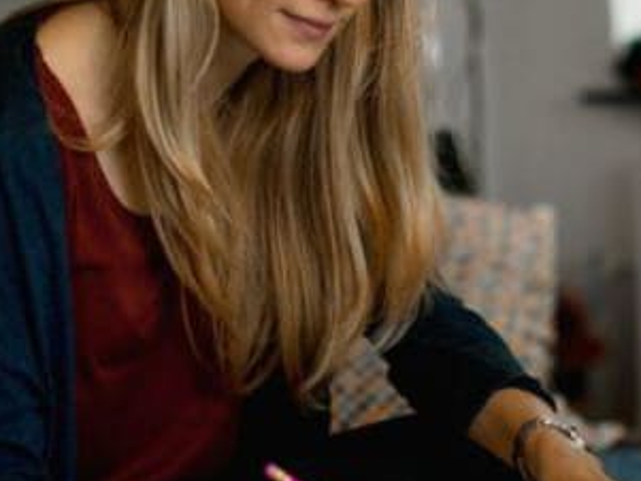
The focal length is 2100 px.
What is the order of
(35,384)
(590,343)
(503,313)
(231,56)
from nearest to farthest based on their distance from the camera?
(35,384), (231,56), (503,313), (590,343)

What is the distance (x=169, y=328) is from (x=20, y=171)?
0.27m

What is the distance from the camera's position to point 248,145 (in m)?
1.83

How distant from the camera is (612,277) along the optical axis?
4.37 meters

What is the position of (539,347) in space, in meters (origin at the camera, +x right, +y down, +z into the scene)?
(0.28, 0.14, 2.66)

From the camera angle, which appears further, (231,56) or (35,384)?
(231,56)

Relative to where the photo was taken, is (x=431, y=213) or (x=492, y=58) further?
(x=492, y=58)

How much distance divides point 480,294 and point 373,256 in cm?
80

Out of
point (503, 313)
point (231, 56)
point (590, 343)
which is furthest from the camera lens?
point (590, 343)

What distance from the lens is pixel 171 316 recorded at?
1.78 meters

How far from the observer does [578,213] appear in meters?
4.39

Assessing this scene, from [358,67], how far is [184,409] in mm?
332

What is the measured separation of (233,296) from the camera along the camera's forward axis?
175cm

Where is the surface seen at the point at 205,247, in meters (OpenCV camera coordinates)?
(-0.09, 0.01, 1.72)

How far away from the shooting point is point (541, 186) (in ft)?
14.6

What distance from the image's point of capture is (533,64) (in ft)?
14.5

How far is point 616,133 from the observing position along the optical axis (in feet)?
14.1

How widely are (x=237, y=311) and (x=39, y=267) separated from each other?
0.25m

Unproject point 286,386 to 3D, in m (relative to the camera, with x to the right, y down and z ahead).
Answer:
(-0.03, 0.13, 1.83)

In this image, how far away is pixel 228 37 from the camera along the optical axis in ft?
5.87

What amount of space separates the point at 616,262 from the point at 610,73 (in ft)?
1.29

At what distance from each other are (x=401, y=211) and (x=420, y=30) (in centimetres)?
17
